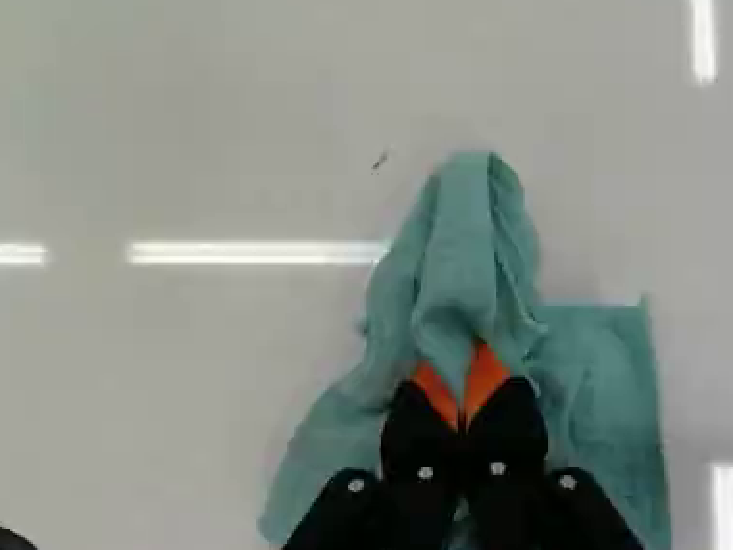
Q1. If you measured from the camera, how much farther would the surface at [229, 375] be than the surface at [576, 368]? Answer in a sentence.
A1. Taking the surface at [576, 368] as the reference, the surface at [229, 375] is farther away by 56 millimeters.

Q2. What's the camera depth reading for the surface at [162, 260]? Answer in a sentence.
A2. Looking through the camera, the surface at [162, 260] is about 246 millimeters away.

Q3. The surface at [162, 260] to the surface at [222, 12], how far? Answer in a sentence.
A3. A straight line from the surface at [162, 260] to the surface at [222, 12] would be 130 millimeters long.

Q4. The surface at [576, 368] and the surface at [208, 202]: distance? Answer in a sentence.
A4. As the crow flies, the surface at [576, 368] to the surface at [208, 202] is 190 millimeters.

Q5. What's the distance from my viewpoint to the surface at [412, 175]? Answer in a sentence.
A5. The surface at [412, 175] appears at a camera distance of 228 millimeters.

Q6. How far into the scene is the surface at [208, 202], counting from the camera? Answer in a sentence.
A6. The estimated depth of the surface at [208, 202] from the camera is 245 millimeters.

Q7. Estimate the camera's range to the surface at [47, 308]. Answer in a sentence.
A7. Along the camera's viewing axis, the surface at [47, 308] is 253 millimeters out.

